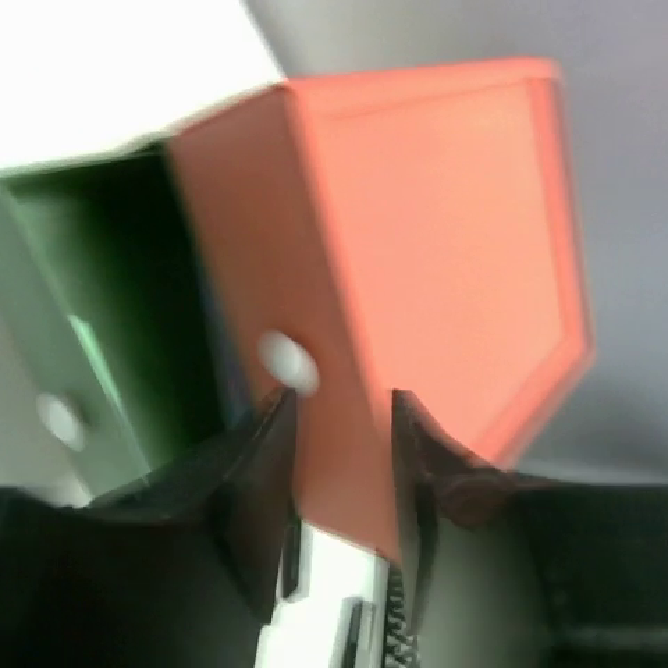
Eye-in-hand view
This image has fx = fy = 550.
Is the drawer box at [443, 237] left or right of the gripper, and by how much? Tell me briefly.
4.0 centimetres right.
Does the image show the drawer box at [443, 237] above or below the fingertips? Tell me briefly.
The drawer box at [443, 237] appears above the fingertips in the image.
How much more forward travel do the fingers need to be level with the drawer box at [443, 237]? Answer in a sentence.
I'd say 10.6 centimetres.
